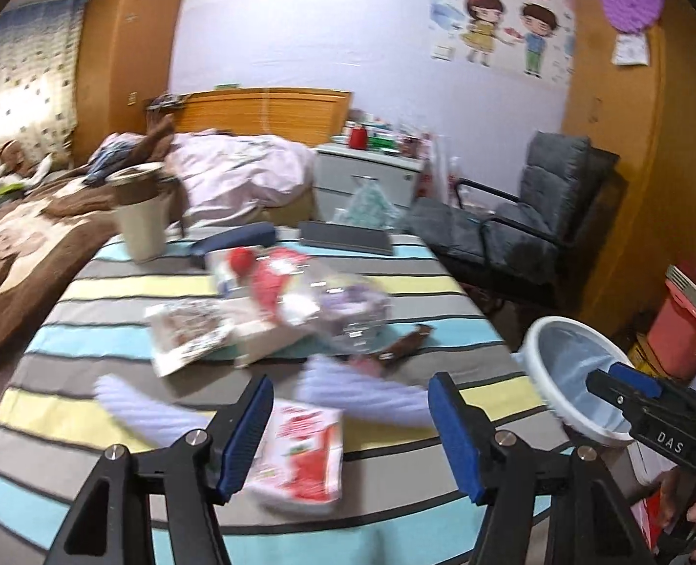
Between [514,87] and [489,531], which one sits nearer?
[489,531]

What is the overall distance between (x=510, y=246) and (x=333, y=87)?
1.216 meters

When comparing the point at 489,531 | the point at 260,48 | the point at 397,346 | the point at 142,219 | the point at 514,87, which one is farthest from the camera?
the point at 260,48

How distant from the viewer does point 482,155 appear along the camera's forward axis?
124.2 cm

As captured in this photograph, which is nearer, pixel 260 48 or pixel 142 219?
pixel 142 219

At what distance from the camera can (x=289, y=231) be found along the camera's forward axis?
1.621 feet

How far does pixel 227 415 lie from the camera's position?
0.269 ft

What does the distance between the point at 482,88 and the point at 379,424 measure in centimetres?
149.8

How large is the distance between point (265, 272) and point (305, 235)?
263mm

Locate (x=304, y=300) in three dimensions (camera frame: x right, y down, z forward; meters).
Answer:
(-0.032, 0.013, 0.218)

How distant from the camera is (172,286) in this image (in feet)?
1.093

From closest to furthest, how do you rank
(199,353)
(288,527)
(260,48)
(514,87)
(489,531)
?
(489,531), (288,527), (199,353), (514,87), (260,48)

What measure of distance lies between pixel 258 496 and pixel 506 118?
1.568m

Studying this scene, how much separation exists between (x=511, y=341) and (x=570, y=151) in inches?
31.94

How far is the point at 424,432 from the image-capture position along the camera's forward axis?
8.55 inches

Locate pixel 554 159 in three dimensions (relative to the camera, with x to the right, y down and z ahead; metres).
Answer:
(0.543, -0.335, 0.612)

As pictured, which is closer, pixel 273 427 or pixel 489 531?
pixel 489 531

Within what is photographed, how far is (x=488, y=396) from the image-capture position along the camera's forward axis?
0.257 meters

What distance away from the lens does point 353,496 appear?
0.166 metres

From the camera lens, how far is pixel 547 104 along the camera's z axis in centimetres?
101.7

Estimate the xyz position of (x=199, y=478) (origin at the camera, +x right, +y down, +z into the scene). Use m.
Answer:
(-0.036, 0.047, 0.055)

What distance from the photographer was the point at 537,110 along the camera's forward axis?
1.052 m

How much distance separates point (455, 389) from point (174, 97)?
7.189 ft
